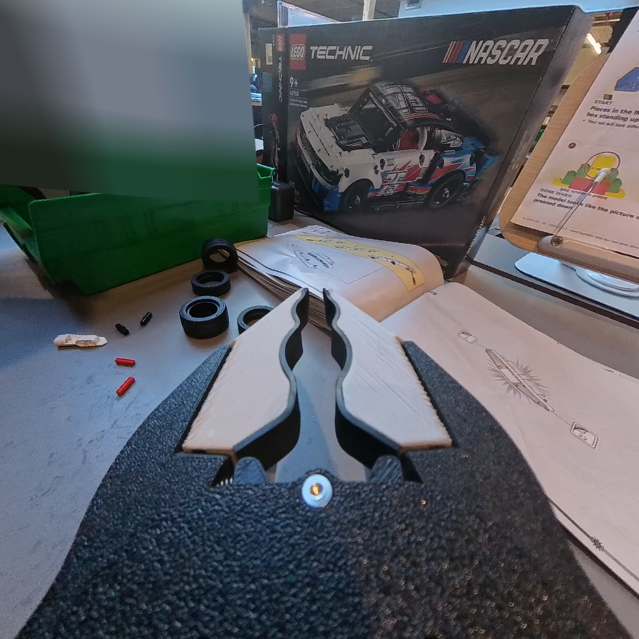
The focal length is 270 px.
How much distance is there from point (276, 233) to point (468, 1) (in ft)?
23.931

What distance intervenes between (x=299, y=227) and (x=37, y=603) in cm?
49.2

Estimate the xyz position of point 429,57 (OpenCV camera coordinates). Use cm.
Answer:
(12.3, -29.2, 29.8)

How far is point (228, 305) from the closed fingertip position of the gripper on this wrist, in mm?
182

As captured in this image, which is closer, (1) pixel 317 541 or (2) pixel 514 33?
(1) pixel 317 541

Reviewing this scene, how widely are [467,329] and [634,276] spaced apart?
201mm

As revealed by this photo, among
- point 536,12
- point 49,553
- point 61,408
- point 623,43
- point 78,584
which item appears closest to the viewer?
point 78,584

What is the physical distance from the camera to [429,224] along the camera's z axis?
374mm

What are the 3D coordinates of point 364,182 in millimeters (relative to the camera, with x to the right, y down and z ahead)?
(72, -217, 426)

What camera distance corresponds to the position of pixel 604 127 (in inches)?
12.35

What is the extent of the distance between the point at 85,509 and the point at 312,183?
525 millimetres

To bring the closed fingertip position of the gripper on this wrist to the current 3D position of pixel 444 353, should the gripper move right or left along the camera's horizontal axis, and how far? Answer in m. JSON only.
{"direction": "right", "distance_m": 0.115}

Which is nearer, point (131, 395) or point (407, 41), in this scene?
point (131, 395)

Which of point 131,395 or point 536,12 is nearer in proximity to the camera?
point 131,395

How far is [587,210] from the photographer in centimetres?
32.1

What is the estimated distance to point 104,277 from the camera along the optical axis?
296 millimetres

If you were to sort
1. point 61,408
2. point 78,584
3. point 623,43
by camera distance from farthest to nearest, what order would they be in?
1. point 623,43
2. point 61,408
3. point 78,584

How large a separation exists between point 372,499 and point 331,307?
8.5 cm

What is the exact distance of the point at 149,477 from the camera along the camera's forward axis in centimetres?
5.7

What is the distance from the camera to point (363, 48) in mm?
345

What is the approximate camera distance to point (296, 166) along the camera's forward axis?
0.520 metres

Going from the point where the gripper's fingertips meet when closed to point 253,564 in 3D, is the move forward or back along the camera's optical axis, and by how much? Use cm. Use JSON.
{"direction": "back", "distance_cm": 11.0}

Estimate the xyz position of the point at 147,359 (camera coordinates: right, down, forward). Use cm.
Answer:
(-15.0, 3.5, 23.4)

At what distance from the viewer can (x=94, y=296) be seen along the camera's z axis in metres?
0.297

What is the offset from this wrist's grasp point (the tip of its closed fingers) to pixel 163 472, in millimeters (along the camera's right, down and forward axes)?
(-33, 47, -95)

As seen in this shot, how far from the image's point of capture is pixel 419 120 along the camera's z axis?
1.091 ft

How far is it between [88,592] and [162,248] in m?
0.354
